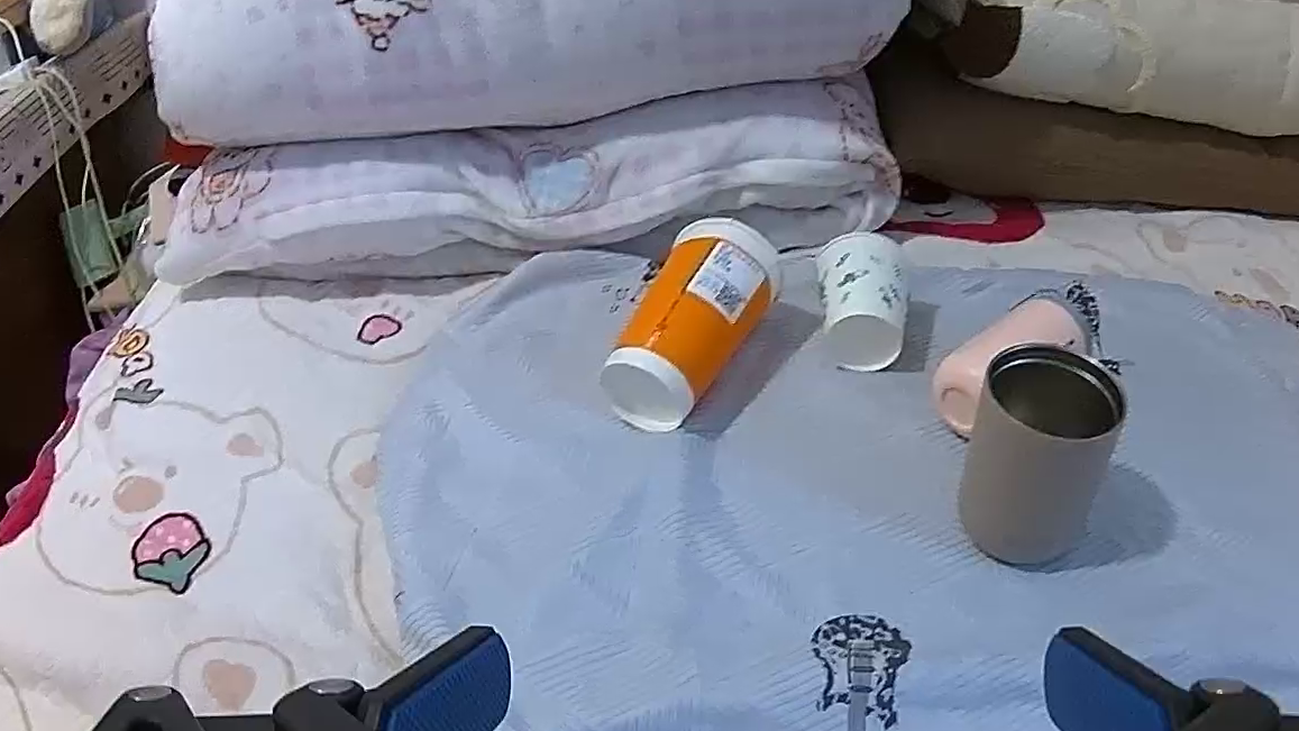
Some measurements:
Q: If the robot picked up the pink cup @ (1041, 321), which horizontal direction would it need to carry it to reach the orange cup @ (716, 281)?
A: left
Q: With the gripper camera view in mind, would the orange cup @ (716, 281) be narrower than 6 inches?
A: yes
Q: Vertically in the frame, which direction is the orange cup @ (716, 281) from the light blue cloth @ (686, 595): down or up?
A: up
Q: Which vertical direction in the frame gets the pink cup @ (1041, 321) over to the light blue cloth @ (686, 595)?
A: down
